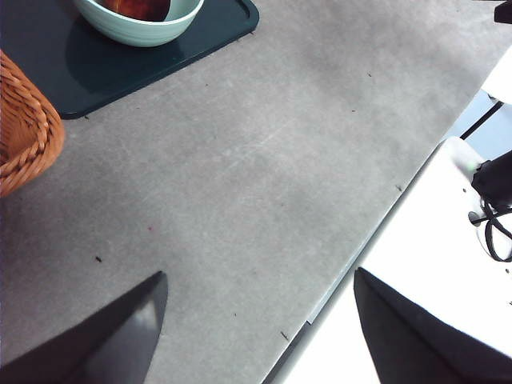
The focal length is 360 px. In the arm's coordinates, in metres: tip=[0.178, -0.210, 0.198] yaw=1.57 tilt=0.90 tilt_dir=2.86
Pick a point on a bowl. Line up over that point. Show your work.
Bowl: at (134, 32)
Spot straight below the gripper: (183, 340)
Offset right in the picture ~ -0.074 m
Offset up in the picture ~ 0.234 m
Picture right, in the arm's axes = (cos(yaw), sin(yaw)) = (cos(1.57), sin(1.57)) = (0.001, 1.000)
Picture up, in the arm's axes = (-sin(yaw), cos(yaw)) = (-1.000, 0.001)
Move = offset right * picture right + offset up * picture up = -0.074 * (0.001, 1.000) + 0.234 * (-1.000, 0.001) = (-0.234, -0.074) m
Goal = tip + move = (0.178, -0.210) + (-0.234, -0.074) = (-0.056, -0.284) m
Distance to move = sqrt((-0.234)**2 + (-0.074)**2) = 0.245 m
Lined up before moving (within 0.02 m)? 0.245 >= 0.02, so no
